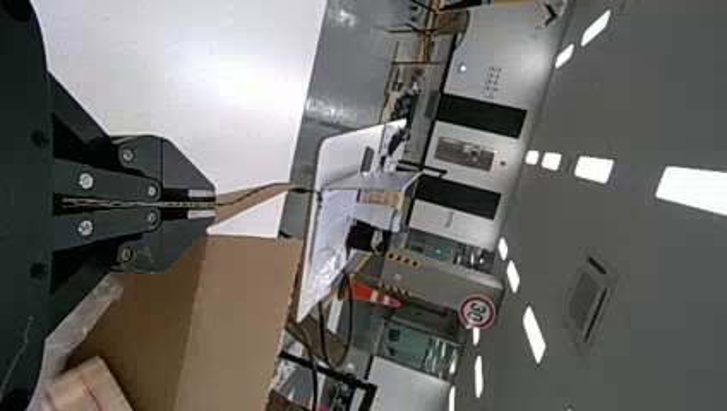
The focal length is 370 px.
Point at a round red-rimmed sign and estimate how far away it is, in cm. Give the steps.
Position in the image: (477, 312)
Endpoints: (460, 312), (494, 312)
Size in the image = 494 - 460 = 34 px
Actual size ≈ 43.2 cm
Distance from the camera = focal length * actual size / size in the image = 370 * 43.2 / 34 = 470.1 cm
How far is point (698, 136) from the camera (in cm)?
282.9
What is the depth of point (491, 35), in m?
9.815
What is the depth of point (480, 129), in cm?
1023.9
